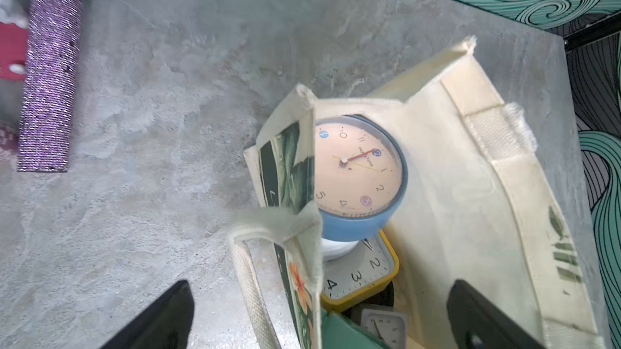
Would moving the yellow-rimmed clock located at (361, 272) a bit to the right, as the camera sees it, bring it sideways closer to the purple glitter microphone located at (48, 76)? no
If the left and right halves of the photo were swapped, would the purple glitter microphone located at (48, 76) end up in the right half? yes
